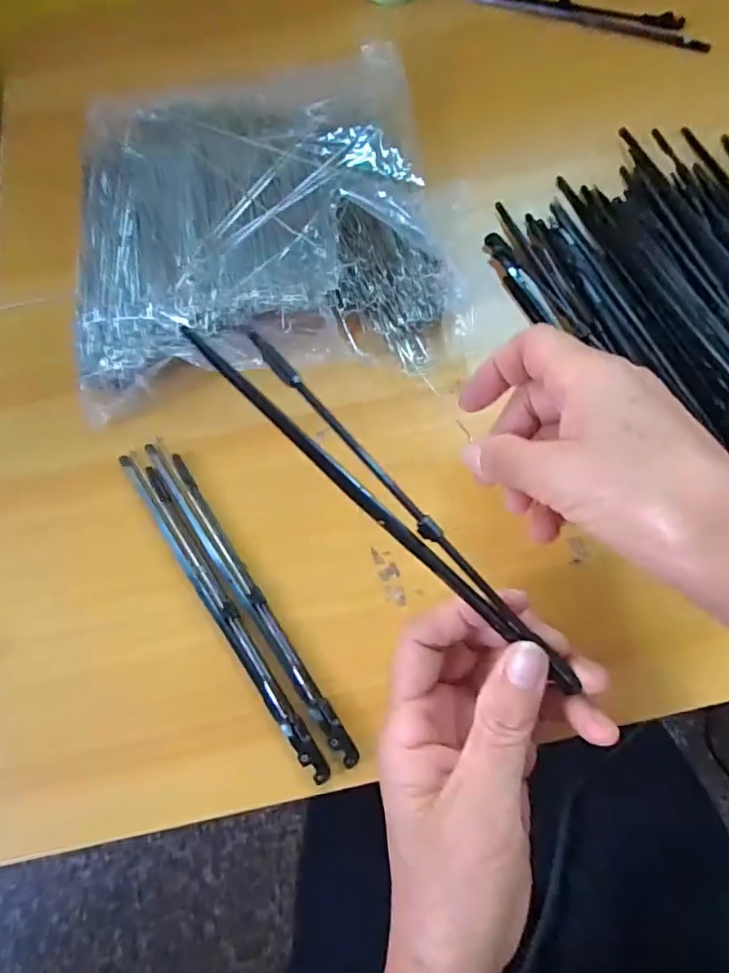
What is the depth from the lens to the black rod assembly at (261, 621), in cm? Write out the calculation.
Opposite edges: (174, 471), (352, 768)
Actual size across the line of sight ≈ 16.6 cm
Size in pixels = √((352 − 174)² + (768 − 471)²) = 346 px
Focal length ≈ 550 px
Depth = focal length × actual size ÷ size in pixels = 550 × 16.6 ÷ 346 = 26.4 cm
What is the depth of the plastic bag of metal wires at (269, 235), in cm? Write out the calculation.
Opposite edges: (73, 352), (457, 269)
Actual size across the line of sight ≈ 23.4 cm
Size in pixels = √((457 − 73)² + (352 − 269)²) = 393 px
Depth = focal length × actual size ÷ size in pixels = 550 × 23.4 ÷ 393 = 32.7 cm
